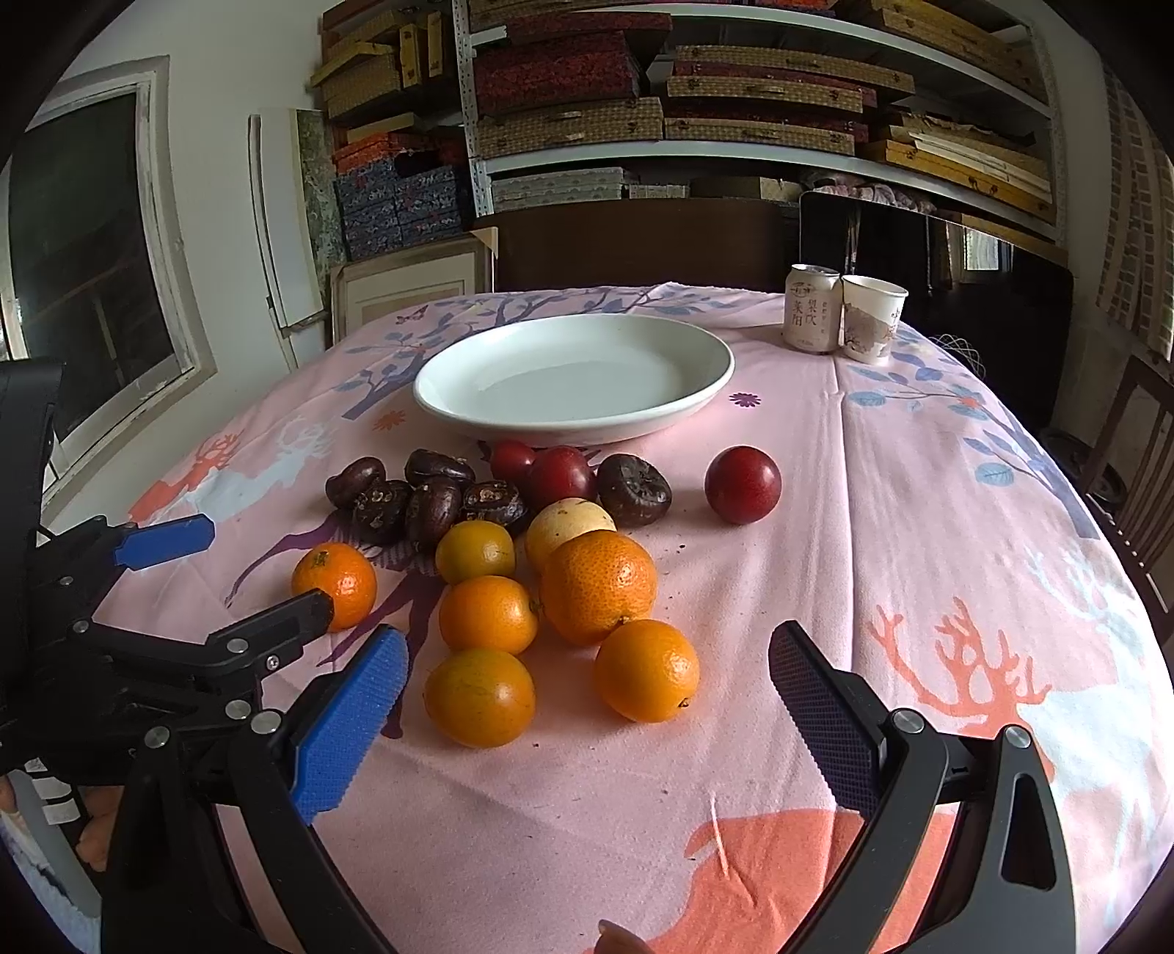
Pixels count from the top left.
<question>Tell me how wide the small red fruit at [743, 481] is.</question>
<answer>About 4 centimetres.</answer>
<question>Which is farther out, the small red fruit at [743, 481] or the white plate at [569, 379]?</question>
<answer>The white plate.</answer>
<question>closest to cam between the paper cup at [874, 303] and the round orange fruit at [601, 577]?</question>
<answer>The round orange fruit.</answer>
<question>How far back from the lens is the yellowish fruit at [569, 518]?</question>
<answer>About 20 centimetres.</answer>
